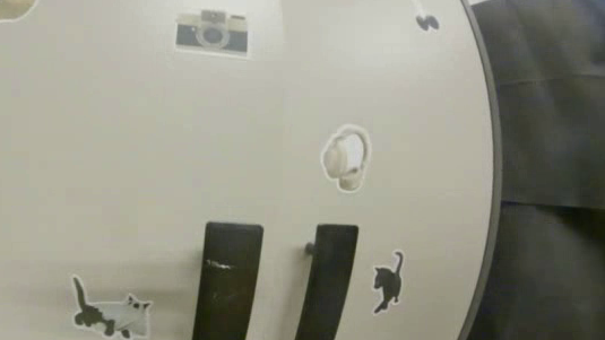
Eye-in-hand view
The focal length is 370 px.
Camera distance of the spot at (46,315) in inches? A rough figure will do. Tell me briefly.
Maybe 6 inches.

which of the spot at (322,289) and the spot at (365,268) does the camera see from farther away
Tell me briefly.
The spot at (365,268) is further away.

What's the distance from my viewpoint to the spot at (84,186) in inches? A rough figure will do. Tell me briefly.
7 inches from the camera.

How far apart are the spot at (46,315) and the spot at (277,37) in real space, point to point in inches? A rough figure will do. Tell me briefly.
It comes to 10 inches.

Order the spot at (277,37) and the spot at (174,81) by distance to the camera: which is closest? Tell me briefly.
Pretty sure it's the spot at (174,81).

Camera-to-spot at (140,102) range in inches? A rough figure will do. Tell me briefly.
Maybe 8 inches.

